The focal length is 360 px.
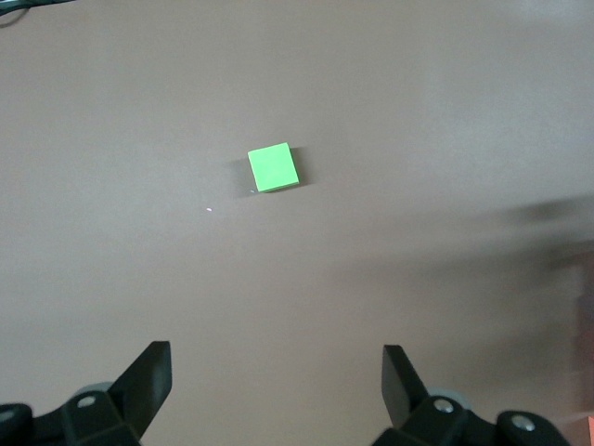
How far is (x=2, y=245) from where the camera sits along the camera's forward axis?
0.591 m

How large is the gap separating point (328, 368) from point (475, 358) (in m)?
0.249

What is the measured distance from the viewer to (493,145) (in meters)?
0.573

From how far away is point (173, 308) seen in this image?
0.598 m

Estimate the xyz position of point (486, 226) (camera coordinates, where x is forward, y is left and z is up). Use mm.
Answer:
(583, -305, 1)

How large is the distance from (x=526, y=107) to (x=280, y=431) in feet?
2.202

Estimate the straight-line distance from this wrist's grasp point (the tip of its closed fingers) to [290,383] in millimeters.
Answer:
486

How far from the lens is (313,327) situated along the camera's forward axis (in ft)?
1.964

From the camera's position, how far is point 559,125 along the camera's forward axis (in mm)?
569

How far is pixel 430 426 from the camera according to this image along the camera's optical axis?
0.096 metres

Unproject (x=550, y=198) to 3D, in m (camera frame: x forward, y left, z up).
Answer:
(0.579, -0.407, 0.046)

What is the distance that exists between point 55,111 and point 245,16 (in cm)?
34.1

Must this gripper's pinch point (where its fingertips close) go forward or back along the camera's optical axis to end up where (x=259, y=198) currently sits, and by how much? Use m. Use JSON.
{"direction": "forward", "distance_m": 0.418}

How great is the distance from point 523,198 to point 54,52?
78.8 cm

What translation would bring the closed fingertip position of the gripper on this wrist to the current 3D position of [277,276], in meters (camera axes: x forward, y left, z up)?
(0.428, 0.027, -0.019)

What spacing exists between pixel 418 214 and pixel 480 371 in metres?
0.288

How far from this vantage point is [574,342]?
1.959 feet

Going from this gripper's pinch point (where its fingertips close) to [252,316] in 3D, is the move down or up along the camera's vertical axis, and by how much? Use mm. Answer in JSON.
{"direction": "down", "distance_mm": 86}

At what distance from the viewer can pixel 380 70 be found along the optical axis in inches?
22.23

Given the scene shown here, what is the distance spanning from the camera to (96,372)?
60.8cm

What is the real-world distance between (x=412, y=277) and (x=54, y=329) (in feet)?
1.992

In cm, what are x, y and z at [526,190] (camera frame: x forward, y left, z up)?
(57.8, -36.7, 5.8)
